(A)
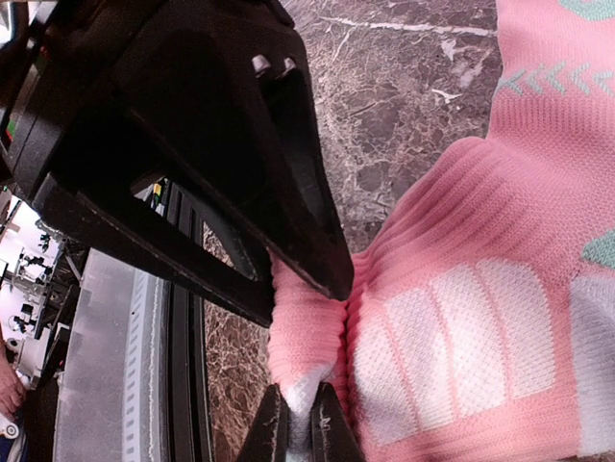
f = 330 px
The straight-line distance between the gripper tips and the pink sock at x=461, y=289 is 6 centimetres.
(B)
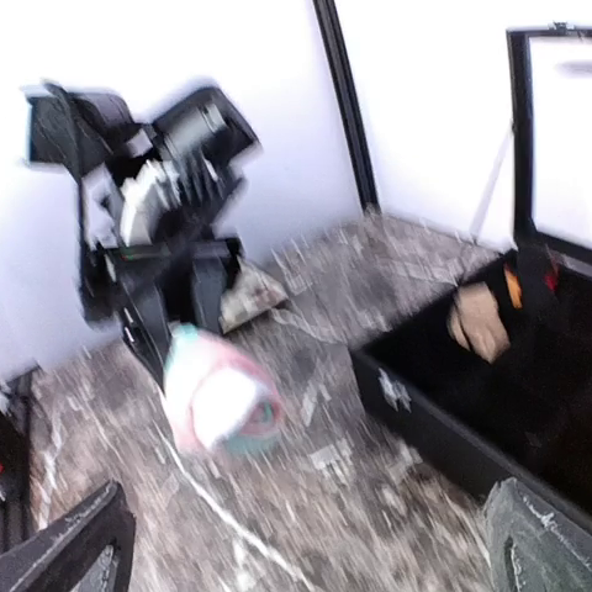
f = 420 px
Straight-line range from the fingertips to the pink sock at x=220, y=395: 8 centimetres.
